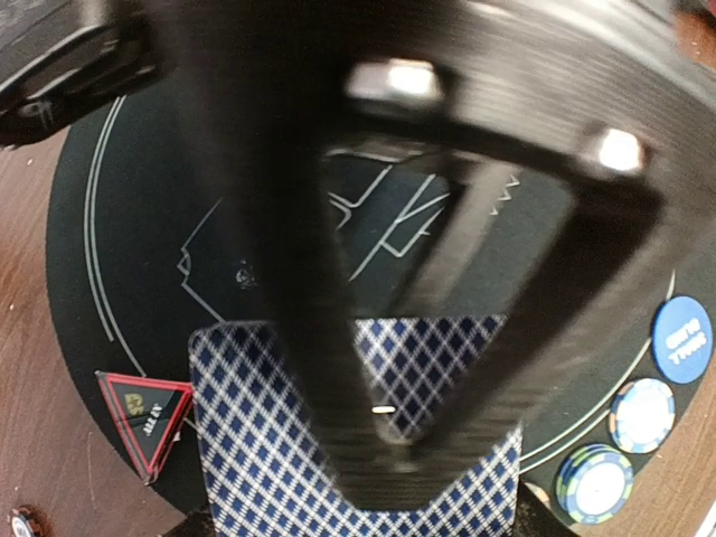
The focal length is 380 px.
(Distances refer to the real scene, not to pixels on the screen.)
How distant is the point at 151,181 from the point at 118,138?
0.056 metres

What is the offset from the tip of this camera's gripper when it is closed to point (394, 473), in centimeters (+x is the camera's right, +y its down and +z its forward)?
(0.3, -2.3, -4.0)

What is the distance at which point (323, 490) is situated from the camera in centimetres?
5.9

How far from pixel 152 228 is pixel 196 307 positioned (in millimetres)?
57

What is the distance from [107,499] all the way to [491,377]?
250 mm

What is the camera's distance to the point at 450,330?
0.218 ft

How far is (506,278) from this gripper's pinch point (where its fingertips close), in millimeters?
117

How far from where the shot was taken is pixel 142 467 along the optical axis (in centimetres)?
16.3

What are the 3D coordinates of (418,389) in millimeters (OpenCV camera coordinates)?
(9, 20, 66)

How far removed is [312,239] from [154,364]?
7.43 inches

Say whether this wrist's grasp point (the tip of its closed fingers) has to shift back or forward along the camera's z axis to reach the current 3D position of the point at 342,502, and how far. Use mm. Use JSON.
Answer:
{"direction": "back", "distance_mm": 34}

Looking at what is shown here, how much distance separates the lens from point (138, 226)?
7.64 inches

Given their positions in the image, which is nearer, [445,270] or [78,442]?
[445,270]

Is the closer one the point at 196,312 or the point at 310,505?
the point at 310,505

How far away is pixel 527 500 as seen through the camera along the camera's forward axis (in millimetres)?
67

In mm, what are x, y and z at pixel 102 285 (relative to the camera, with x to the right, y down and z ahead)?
(-161, 4, 190)

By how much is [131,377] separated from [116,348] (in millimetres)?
24

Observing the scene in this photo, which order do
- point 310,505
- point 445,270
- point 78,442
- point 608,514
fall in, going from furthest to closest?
point 78,442, point 608,514, point 445,270, point 310,505

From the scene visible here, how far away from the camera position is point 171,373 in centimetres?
17.8

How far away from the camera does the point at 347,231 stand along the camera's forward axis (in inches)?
7.22

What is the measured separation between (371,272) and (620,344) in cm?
13.5

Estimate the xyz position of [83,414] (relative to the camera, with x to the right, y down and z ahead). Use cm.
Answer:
(-17.8, 8.4, 17.9)

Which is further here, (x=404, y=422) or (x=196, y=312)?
(x=196, y=312)

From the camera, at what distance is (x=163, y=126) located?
0.674ft

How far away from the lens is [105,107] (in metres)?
0.216

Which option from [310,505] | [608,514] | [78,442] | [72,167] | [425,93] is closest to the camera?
[425,93]

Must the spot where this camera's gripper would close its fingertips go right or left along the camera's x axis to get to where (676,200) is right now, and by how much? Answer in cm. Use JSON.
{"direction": "right", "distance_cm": 3.2}
